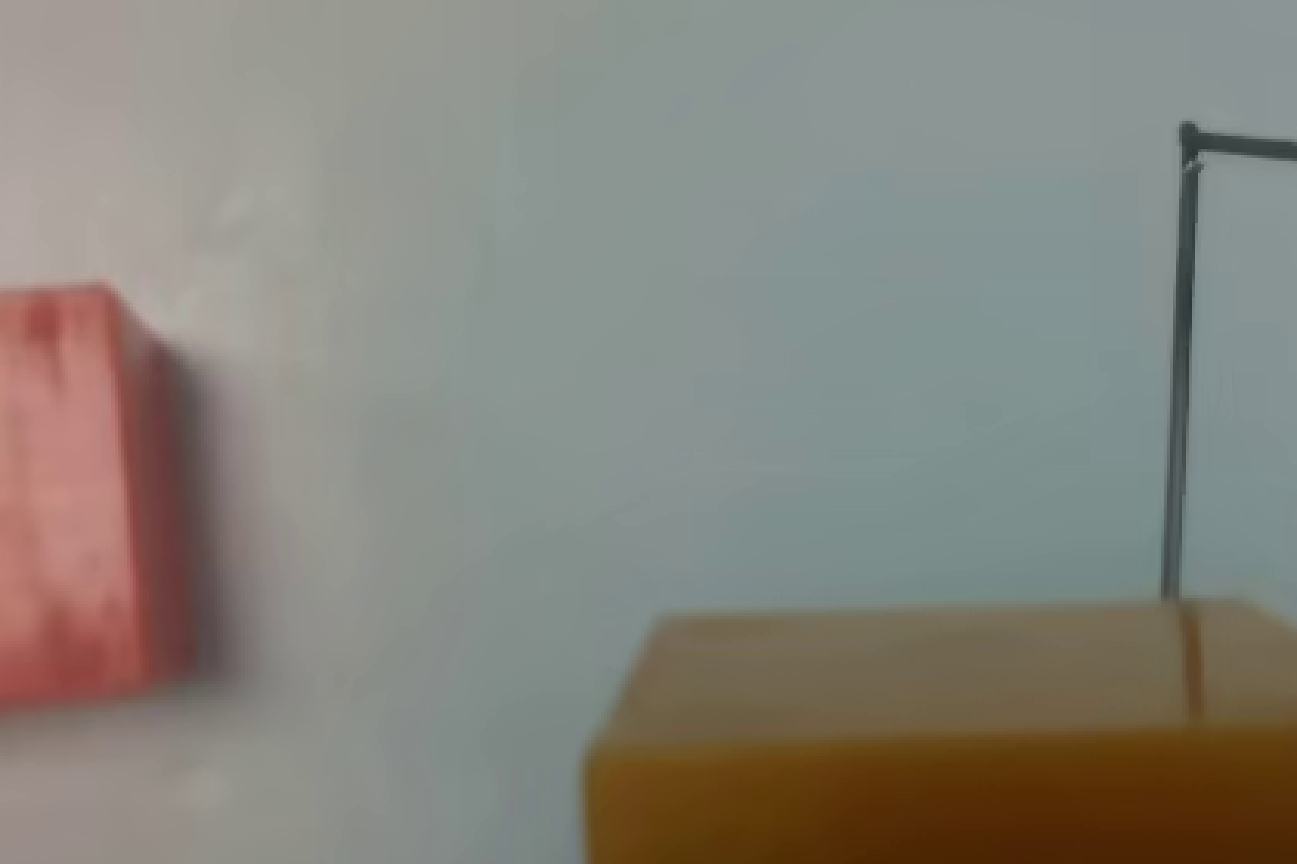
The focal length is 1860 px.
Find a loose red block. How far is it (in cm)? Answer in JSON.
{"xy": [26, 500], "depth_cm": 19.6}
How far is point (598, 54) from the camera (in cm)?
24.9
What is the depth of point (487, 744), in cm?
23.5
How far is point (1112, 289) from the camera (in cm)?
26.3
